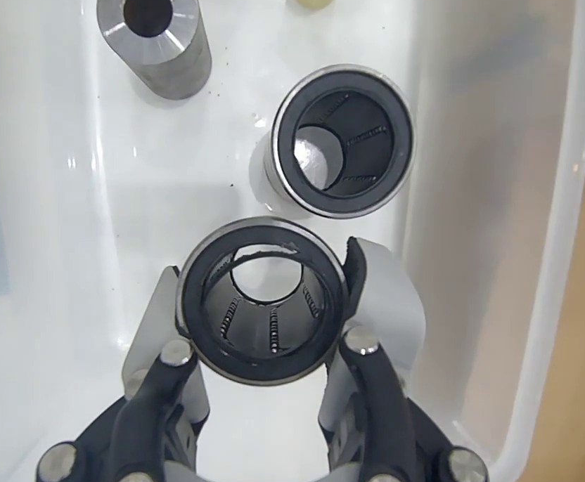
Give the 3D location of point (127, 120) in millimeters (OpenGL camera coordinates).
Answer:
(-87, 63, -178)

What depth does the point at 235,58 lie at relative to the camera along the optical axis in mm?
179

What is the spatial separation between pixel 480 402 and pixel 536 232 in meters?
0.073

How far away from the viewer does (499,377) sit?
0.124 m

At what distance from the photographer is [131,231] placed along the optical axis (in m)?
0.187

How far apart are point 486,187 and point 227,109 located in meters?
0.131

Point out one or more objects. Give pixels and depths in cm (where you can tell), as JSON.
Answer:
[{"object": "black-rimmed linear bearing", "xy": [264, 301]}, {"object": "steel sleeve", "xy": [153, 27], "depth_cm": 13.5}]

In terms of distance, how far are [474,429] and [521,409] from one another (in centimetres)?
2.9

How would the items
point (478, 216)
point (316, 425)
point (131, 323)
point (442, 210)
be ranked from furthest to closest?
point (316, 425) > point (131, 323) > point (442, 210) > point (478, 216)

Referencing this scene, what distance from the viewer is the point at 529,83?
0.372 feet

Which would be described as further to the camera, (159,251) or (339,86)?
(159,251)

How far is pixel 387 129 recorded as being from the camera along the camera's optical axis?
12.8 cm

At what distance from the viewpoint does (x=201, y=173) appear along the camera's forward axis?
186 mm

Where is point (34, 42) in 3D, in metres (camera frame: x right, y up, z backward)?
(-0.128, 0.099, -0.162)

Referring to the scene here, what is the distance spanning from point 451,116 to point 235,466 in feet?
0.811

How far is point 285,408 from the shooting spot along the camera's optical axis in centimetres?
21.4

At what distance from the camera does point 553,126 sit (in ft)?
0.341

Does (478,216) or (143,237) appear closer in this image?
(478,216)
